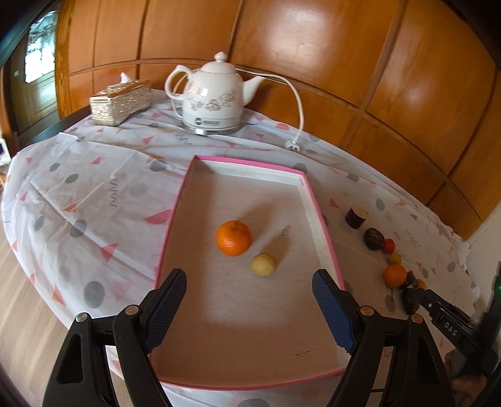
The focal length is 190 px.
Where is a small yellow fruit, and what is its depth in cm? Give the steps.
Pixel: (263, 265)
Edge pixels: (255, 256), (271, 273)
Size in the image = √((271 − 255)² + (273 − 256)²) = 23 px
Actual size ≈ 2.5 cm
Depth = focal length × actual size / size in the image = 190 × 2.5 / 23 = 20.7 cm
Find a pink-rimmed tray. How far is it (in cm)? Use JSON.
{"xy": [242, 329], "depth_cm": 16.4}
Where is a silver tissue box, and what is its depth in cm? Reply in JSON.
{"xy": [115, 103], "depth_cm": 34.2}
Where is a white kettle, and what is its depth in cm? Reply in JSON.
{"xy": [214, 96], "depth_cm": 34.2}
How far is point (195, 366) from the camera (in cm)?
13.0
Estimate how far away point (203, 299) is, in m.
0.176
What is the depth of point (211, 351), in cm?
14.3
